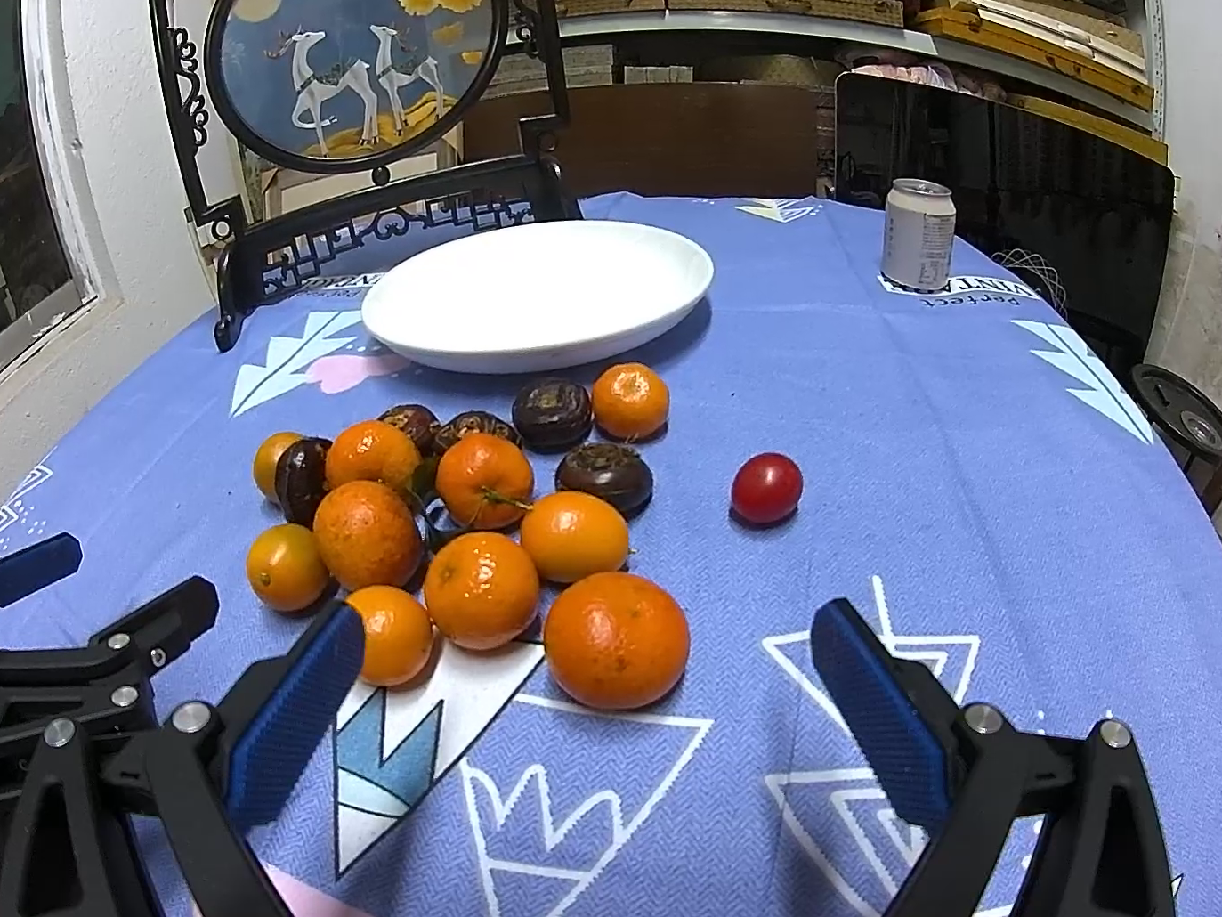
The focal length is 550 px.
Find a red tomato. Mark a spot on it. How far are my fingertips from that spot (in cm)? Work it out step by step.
Where the fingertips would meet: pixel (590, 596), depth ≈ 12.9 cm
Red tomato: pixel (765, 489), depth ≈ 21.0 cm
Ahead = object depth - fingertip depth = 21.0 - 12.9 = 8.1 cm
Right of the fingertips ≈ 7.1 cm
Down from the fingertips ≈ -1.9 cm
Total distance = sqrt(ahead^2 + right^2 + down^2) = sqrt(8.1^2 + 7.1^2 + (-1.9)^2) = 10.9 cm
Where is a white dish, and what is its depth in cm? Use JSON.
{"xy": [538, 296], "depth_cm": 41.3}
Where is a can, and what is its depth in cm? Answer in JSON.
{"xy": [919, 231], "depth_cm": 36.2}
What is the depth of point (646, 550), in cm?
21.7
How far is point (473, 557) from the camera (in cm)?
17.5
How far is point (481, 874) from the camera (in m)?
0.119
